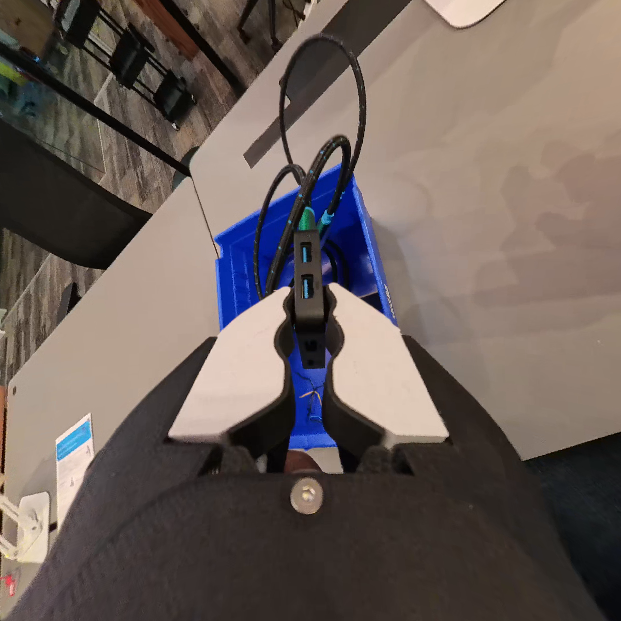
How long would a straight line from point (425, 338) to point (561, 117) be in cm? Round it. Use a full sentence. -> Going straight from point (425, 338) to point (561, 117) covers 27 centimetres.
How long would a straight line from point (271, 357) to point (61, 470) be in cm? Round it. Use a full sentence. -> Going straight from point (271, 357) to point (61, 470) covers 105 centimetres.
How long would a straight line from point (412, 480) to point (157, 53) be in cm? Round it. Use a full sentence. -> Going straight from point (412, 480) to point (157, 53) covers 369 centimetres.
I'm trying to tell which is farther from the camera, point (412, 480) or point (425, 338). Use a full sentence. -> Between point (412, 480) and point (425, 338), the more distant from the lens is point (425, 338).
